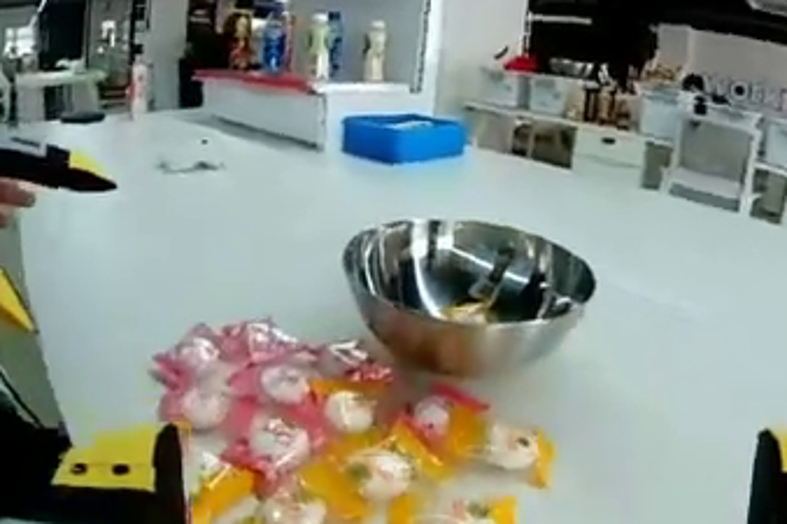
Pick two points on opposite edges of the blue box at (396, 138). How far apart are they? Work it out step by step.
Physical span ≈ 30.8 cm
Edges: (343, 138), (464, 138)
Span in pixels = 464 - 343 = 121 px
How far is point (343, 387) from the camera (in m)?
0.323
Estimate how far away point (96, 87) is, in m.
4.729
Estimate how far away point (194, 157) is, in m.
0.924
